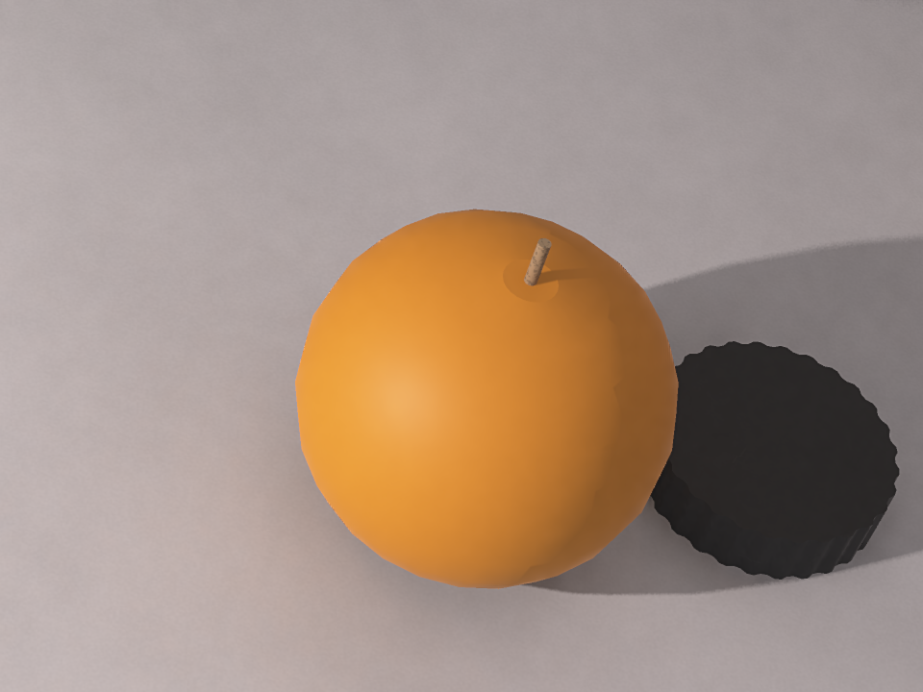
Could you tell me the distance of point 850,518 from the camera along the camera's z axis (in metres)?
0.515

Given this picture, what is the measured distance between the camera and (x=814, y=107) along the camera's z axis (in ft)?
2.032

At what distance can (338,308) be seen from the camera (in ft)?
1.534

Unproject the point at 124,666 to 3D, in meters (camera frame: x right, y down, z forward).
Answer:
(-0.063, 0.060, 0.466)

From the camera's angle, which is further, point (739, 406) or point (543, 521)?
point (739, 406)

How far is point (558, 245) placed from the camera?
0.470m

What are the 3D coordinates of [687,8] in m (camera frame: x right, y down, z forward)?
(0.057, -0.086, 0.633)

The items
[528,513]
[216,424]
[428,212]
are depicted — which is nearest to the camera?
[528,513]

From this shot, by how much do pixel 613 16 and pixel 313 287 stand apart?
130 mm

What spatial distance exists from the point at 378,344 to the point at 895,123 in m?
0.215

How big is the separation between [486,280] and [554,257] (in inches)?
0.62

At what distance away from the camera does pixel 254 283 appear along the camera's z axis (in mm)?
537

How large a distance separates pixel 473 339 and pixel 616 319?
2.9 cm

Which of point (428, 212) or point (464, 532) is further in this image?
point (428, 212)

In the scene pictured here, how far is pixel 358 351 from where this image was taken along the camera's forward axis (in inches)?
18.04

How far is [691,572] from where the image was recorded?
20.17 inches

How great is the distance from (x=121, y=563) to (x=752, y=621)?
12.8 centimetres

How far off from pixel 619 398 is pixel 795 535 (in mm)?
70

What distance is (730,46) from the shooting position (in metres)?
0.627

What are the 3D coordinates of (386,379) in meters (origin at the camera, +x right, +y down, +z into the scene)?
(-0.013, 0.006, 0.453)

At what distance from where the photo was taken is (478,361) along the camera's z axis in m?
0.450

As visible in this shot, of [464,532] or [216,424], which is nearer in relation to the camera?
[464,532]

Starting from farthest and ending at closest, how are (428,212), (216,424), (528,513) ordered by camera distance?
(428,212) > (216,424) > (528,513)
